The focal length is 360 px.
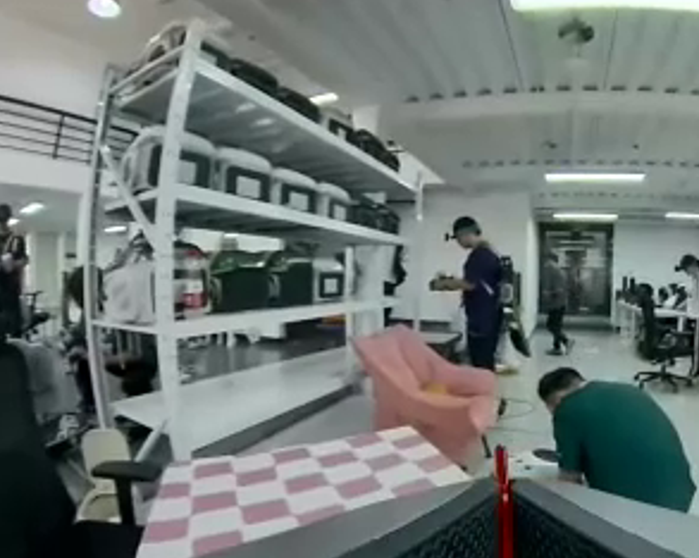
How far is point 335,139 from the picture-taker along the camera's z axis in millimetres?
1867

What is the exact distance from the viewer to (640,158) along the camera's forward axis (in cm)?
340.8

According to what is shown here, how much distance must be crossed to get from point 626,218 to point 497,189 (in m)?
1.963

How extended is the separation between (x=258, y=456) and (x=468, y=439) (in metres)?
1.178

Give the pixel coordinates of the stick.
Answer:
[504,523]

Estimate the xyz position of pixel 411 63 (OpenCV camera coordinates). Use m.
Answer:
(0.388, -1.760, 2.735)

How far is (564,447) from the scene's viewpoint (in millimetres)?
1117

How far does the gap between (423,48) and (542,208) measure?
3139mm

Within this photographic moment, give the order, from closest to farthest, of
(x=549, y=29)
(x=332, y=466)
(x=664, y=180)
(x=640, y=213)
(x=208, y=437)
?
(x=332, y=466)
(x=208, y=437)
(x=549, y=29)
(x=664, y=180)
(x=640, y=213)

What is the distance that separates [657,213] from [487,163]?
257.4 centimetres

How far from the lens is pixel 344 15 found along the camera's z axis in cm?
225.7

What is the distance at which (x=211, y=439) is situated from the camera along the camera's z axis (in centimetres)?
126.9

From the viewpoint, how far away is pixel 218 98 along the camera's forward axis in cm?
140.1

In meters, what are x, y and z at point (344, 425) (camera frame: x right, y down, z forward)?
(-0.074, 1.009, 2.488)

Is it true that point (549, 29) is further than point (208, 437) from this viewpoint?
Yes

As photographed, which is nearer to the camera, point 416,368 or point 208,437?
point 208,437

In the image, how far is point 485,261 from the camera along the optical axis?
2.681 metres

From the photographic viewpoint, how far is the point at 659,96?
209.8cm
